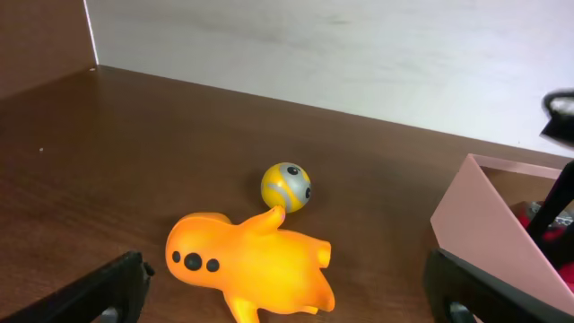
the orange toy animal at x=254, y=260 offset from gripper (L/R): left by 2.5 centimetres
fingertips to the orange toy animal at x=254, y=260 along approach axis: 9.0 centimetres
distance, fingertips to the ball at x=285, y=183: 21.1 centimetres
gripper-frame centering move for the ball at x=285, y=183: left by 0.3 centimetres, then down by 8.3 centimetres
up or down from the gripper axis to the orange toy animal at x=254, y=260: down
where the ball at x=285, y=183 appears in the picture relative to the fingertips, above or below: above
